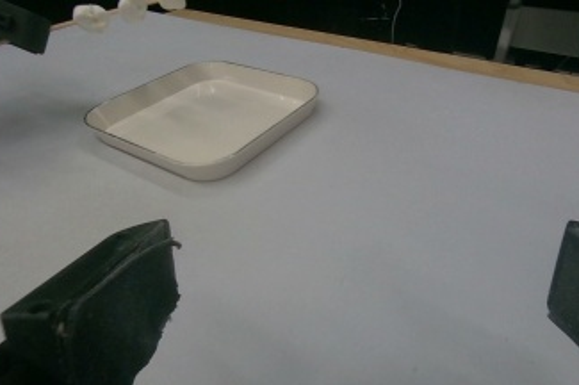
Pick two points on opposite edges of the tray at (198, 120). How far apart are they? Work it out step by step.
Actual size ≈ 15.6 cm
Edge pixels: (131, 154), (300, 78)
Size in pixels = √((300 - 131)² + (154 - 78)²) = 185 px
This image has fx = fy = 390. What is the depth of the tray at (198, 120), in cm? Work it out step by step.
Distance = focal length · actual size / size in pixels = 390 · 15.6 / 185 = 32.9 cm
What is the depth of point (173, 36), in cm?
51.3
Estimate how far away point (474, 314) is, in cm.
18.3
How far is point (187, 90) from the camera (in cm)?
37.7
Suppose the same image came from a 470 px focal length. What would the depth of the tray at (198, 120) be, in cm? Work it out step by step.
Distance = focal length · actual size / size in pixels = 470 · 15.6 / 185 = 39.6 cm
